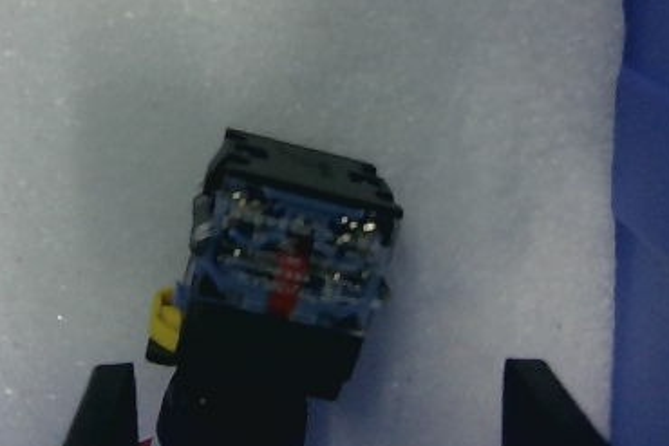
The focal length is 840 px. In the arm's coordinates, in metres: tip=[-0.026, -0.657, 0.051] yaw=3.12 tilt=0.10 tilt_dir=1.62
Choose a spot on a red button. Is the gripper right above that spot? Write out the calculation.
Red button: pixel (282, 298)
Spot straight below the gripper: (315, 400)
Error right in the picture ≈ -0.006 m
Error up in the picture ≈ 0.023 m
Picture right, in the arm's axes = (cos(yaw), sin(yaw)) = (cos(3.12), sin(3.12)) = (-1.000, 0.022)
Picture up, in the arm's axes = (-sin(yaw), cos(yaw)) = (-0.022, -1.000)
Move = error right × picture right + error up × picture up = -0.006 × (-1.000, 0.022) + 0.023 × (-0.022, -1.000) = (0.005, -0.023) m
New position = tip + move = (-0.026, -0.657) + (0.005, -0.023) = (-0.021, -0.680) m
Distance to move = √(0.005² + (-0.023)²) = 0.024 m
Lined up (within 0.02 m)? 0.024 ≥ 0.02, so no
